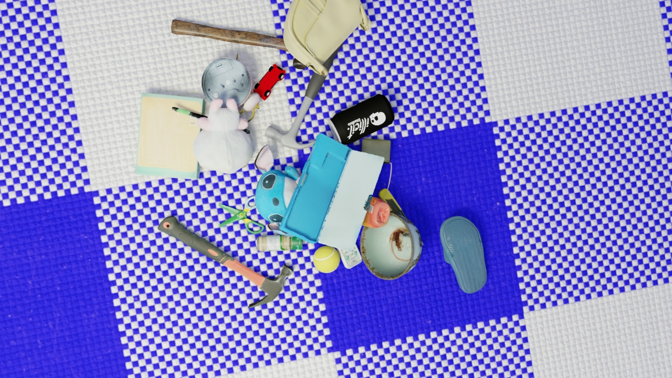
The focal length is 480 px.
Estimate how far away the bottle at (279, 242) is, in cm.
116.9
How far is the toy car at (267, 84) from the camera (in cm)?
116.8
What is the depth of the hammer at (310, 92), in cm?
117.7
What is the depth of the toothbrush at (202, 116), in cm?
113.5
